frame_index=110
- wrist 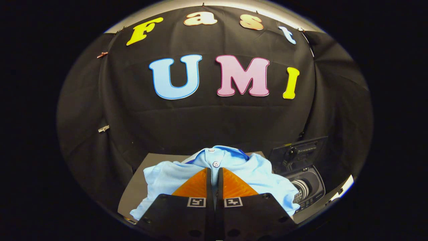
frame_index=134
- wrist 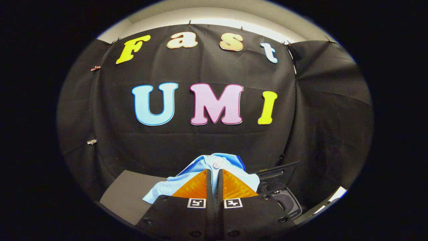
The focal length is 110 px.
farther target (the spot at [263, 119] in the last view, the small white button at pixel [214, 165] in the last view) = the spot at [263, 119] in the last view
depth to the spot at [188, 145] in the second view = 738 millimetres
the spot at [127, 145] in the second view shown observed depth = 620 millimetres
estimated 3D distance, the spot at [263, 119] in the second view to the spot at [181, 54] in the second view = 847 millimetres
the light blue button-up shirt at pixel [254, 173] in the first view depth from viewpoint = 134 millimetres
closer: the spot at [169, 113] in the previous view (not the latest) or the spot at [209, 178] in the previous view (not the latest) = the spot at [209, 178] in the previous view (not the latest)
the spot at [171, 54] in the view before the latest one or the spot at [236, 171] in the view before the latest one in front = the spot at [236, 171] in the view before the latest one
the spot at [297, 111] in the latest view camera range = 823 millimetres
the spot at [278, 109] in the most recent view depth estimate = 821 millimetres
